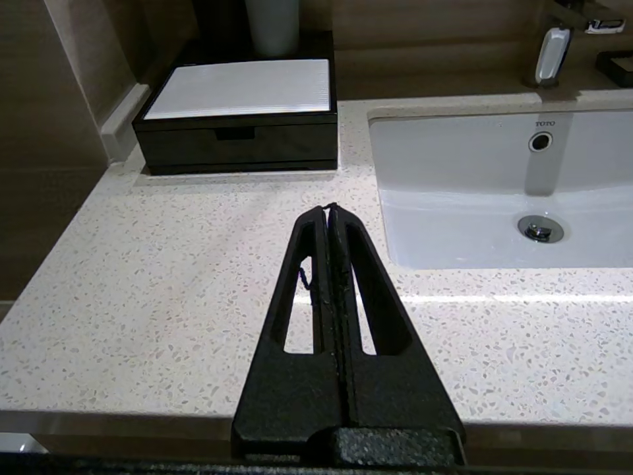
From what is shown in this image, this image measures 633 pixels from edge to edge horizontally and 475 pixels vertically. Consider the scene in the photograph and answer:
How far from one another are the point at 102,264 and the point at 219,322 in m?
0.136

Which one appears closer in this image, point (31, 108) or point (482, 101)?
point (31, 108)

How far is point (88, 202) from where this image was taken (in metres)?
0.444

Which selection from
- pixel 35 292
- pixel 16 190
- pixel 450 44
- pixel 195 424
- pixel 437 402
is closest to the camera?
pixel 437 402

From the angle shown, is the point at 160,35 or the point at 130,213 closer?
the point at 130,213

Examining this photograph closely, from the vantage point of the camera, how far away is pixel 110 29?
501 millimetres

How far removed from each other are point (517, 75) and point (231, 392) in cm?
58.1

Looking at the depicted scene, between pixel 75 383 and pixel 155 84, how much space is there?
1.428 ft

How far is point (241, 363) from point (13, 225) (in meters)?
0.474

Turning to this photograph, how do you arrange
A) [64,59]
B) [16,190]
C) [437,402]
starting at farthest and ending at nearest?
[16,190]
[64,59]
[437,402]

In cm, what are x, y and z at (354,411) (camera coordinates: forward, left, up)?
(7.3, -0.6, -3.0)

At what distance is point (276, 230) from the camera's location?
401 millimetres

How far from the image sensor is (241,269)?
14.34 inches

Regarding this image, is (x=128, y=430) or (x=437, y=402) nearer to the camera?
(x=437, y=402)

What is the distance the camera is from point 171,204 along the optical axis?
0.436 meters

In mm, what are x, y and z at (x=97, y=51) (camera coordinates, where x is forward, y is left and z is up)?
(471, 247, 211)

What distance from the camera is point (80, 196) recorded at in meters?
0.532

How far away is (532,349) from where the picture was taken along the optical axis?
297 mm

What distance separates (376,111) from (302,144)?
0.561 feet

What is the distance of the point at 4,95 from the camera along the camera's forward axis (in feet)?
1.452

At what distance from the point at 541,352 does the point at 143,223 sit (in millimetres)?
355

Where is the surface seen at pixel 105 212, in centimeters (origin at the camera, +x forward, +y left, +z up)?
(42.9, 21.7, 2.5)

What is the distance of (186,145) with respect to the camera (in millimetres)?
448
